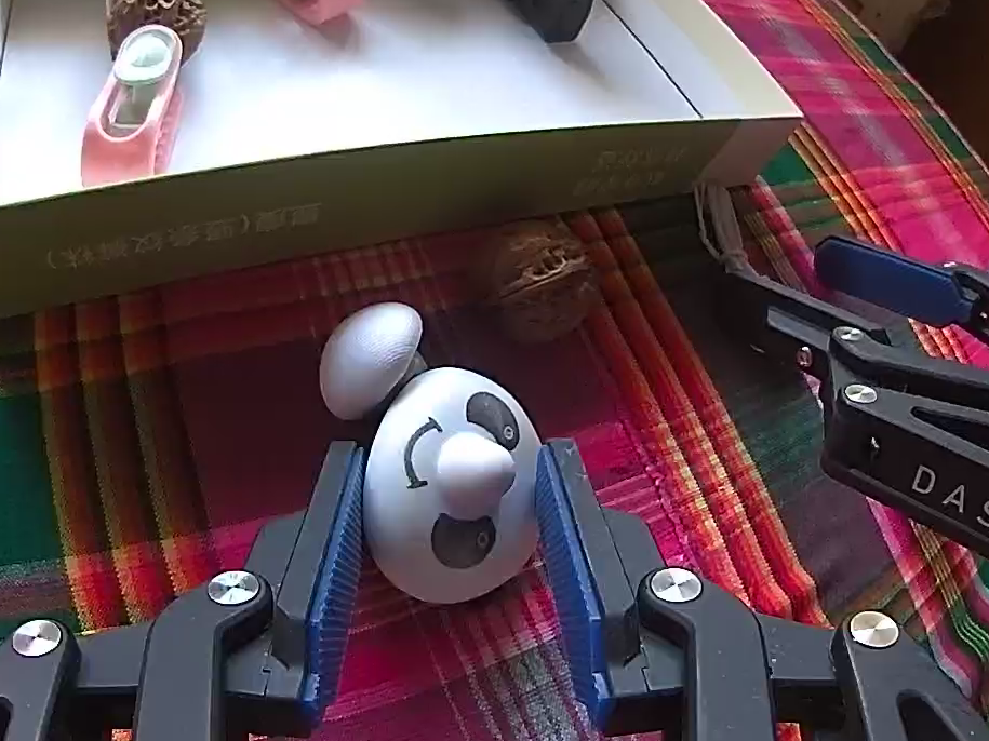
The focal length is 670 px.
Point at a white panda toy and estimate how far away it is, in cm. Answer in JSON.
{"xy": [452, 455], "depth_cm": 11.2}
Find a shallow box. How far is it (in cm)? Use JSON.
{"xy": [423, 113], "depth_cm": 19.3}
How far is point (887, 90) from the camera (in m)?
0.328
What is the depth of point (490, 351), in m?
0.155
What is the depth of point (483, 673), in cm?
11.4
